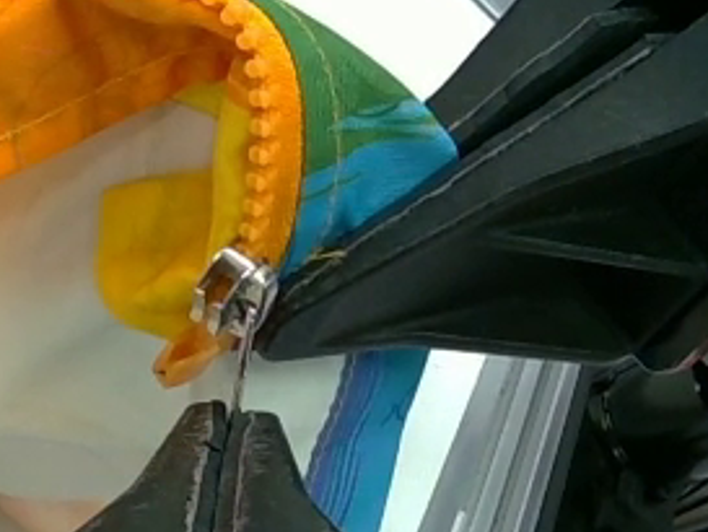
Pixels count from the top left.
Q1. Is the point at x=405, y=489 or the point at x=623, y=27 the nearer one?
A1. The point at x=623, y=27.

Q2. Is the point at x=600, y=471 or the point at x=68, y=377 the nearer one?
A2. The point at x=68, y=377.

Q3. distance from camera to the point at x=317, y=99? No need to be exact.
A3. 5 in.

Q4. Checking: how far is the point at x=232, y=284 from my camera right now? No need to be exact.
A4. 6 in.

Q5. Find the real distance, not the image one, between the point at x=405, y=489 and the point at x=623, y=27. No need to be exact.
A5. 11 in.

